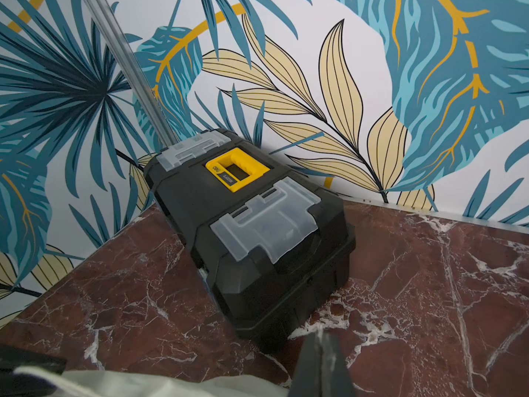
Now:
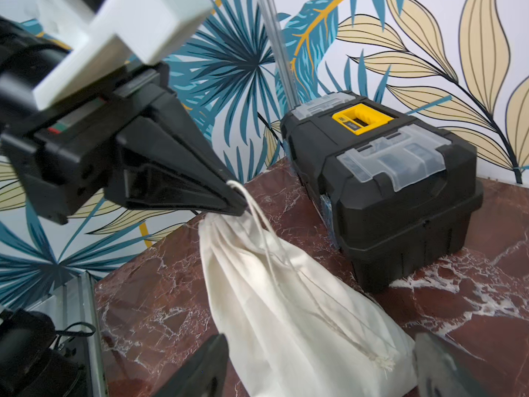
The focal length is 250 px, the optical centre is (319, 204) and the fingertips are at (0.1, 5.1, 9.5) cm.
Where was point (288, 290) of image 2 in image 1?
out of view
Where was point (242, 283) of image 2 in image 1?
out of view
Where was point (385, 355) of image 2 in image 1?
out of view
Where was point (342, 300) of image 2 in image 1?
out of view
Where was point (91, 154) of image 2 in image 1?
out of view
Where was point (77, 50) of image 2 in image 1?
out of view
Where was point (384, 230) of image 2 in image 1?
[269, 300]
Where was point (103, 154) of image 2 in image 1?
out of view
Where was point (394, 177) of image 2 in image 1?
[270, 249]
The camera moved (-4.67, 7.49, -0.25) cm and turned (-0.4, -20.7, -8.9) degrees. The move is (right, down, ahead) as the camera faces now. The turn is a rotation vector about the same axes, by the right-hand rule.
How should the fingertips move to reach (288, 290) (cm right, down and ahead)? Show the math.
Same point in image 1: out of view, so can't triangulate
Depth ≈ 20.1 cm
Right of the camera ≈ -2.5 cm
Down from the camera ≈ 6.5 cm
Offset = (right, down, depth) - fingertips = (-2.5, 6.5, 20.1) - (0.1, 5.1, 9.5) = (-2.6, 1.4, 10.6) cm
If I closed now, would that point be between the fingertips? no
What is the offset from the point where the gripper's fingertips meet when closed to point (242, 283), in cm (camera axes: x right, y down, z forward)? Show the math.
Same point in image 1: out of view, so can't triangulate
Depth ≈ 19.4 cm
Right of the camera ≈ -6.0 cm
Down from the camera ≈ 5.7 cm
Offset = (right, down, depth) - fingertips = (-6.0, 5.7, 19.4) - (0.1, 5.1, 9.5) = (-6.1, 0.6, 9.9) cm
If I closed now, would that point be between the fingertips? no
